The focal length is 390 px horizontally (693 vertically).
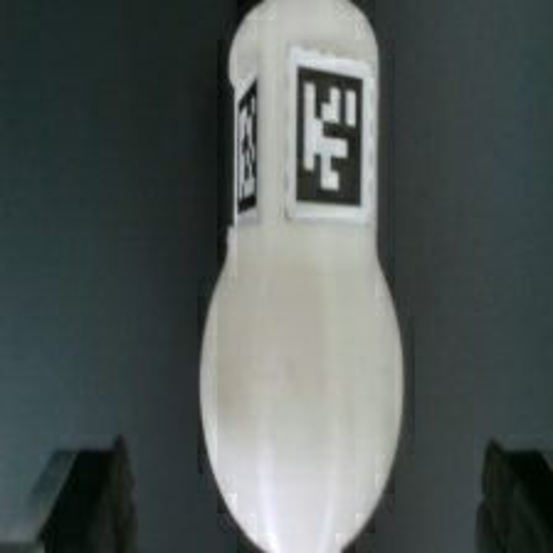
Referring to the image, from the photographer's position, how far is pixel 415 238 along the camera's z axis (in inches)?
5.80

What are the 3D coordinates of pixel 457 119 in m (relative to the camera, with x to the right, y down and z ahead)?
(0.065, -0.032, 0.145)

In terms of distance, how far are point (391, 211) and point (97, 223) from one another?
0.108 m

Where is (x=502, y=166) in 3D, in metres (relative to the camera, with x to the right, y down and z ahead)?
(0.083, -0.022, 0.146)

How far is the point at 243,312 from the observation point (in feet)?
0.330

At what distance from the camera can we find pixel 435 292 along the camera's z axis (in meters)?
0.149

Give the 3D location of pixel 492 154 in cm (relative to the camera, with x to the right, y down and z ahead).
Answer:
(7.9, -2.5, 14.6)

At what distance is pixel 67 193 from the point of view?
0.141 m

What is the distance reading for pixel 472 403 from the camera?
0.153 metres

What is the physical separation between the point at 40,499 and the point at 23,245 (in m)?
0.093

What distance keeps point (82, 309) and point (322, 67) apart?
10.2 cm

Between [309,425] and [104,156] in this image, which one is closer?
[309,425]

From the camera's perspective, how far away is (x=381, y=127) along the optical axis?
14.4cm

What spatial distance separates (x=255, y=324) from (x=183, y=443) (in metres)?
0.067

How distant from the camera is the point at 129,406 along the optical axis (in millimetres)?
148

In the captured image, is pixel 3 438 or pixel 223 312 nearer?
pixel 223 312

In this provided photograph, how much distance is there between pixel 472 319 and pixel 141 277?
0.412 ft

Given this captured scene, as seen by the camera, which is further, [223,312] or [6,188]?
[6,188]

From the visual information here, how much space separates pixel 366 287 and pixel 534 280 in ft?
0.297

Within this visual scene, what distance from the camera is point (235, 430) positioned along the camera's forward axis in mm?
101

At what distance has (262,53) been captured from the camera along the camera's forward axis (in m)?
0.099
